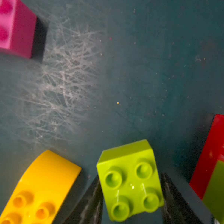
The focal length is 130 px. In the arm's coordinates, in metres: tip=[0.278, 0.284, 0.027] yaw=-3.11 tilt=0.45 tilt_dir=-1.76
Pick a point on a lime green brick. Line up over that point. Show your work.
Lime green brick: pixel (129, 186)
Where the gripper would land: (129, 181)
Offset right in the image ≈ -0.003 m
Offset up in the image ≈ 0.010 m (as if seen from straight overhead; perspective puts the point's pixel below the landing spot)
Image right, in the arm's axes = (cos(yaw), sin(yaw)) = (cos(-3.11), sin(-3.11)) = (-1.000, -0.032)
Image up, in the arm's axes = (-sin(yaw), cos(yaw)) = (0.032, -1.000)
Move = offset right * image right + offset up * image up = -0.003 * (-1.000, -0.032) + 0.010 * (0.032, -1.000) = (0.003, -0.010) m
New position = tip + move = (0.278, 0.284) + (0.003, -0.010) = (0.281, 0.274) m
Length of the move = sqrt(0.003^2 + (-0.010)^2) = 0.010 m
Already lined up (within 0.02 m)? 0.010 < 0.02, so yes
